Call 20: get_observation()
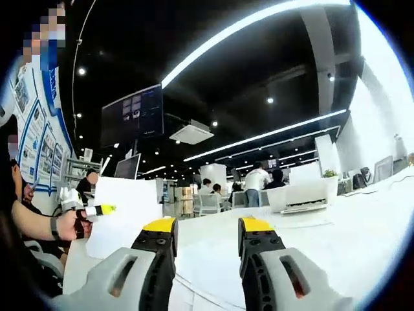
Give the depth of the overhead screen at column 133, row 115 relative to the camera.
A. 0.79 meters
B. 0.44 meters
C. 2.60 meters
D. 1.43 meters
A. 0.79 meters
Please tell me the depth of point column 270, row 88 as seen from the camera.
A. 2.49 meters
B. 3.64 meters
A. 2.49 meters
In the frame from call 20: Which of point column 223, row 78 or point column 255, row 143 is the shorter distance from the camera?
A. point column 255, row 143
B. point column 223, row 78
B. point column 223, row 78
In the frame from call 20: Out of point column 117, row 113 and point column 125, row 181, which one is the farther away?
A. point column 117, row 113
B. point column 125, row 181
A. point column 117, row 113
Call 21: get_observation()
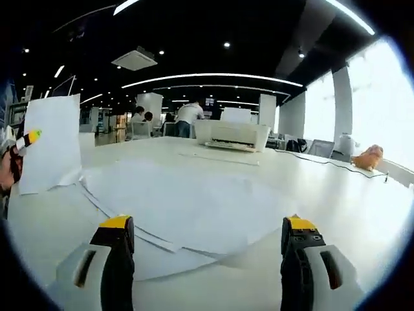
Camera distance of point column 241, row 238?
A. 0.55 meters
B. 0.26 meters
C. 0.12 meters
C. 0.12 meters
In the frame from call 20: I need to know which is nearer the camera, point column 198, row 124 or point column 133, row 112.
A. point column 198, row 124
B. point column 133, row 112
B. point column 133, row 112
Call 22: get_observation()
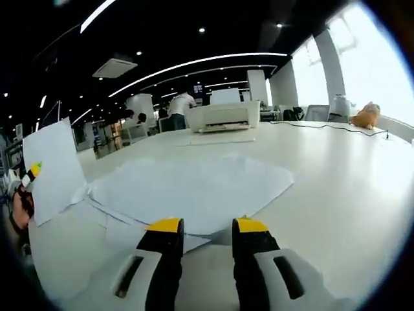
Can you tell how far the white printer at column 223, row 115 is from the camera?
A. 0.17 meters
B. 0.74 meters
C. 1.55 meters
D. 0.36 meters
B. 0.74 meters
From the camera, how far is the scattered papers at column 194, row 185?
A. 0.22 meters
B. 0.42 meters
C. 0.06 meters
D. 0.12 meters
A. 0.22 meters
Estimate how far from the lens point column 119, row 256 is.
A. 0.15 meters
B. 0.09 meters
B. 0.09 meters
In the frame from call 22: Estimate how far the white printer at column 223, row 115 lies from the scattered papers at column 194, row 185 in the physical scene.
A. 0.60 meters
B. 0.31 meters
A. 0.60 meters
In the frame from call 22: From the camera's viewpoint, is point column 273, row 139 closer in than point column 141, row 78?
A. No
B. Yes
B. Yes
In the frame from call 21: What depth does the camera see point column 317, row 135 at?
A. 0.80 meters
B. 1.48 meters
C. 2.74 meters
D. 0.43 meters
C. 2.74 meters
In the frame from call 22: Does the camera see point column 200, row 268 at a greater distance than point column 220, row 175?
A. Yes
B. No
B. No
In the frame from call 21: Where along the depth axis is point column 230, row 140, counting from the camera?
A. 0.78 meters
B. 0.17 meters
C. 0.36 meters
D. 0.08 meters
A. 0.78 meters
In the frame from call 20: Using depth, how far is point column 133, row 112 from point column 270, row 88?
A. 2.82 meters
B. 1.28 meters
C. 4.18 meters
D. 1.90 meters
A. 2.82 meters
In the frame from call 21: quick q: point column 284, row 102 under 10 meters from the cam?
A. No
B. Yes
B. Yes
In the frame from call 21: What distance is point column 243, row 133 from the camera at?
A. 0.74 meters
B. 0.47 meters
A. 0.74 meters
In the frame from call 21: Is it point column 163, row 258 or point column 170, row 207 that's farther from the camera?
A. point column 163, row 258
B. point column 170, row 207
B. point column 170, row 207
